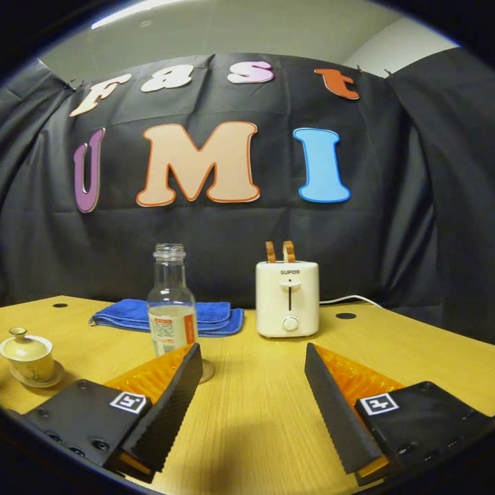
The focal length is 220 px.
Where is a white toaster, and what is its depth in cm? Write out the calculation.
Location: (287, 280)
Opposite edges: (256, 299), (318, 299)
Size in pixels = 318 − 256 = 62 px
True size ≈ 11.9 cm
Distance from the camera = focal length × true size / size in pixels = 220 × 11.9 / 62 = 42.2 cm
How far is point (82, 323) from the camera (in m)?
0.383
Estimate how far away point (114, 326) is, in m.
0.396
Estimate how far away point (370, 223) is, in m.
0.639
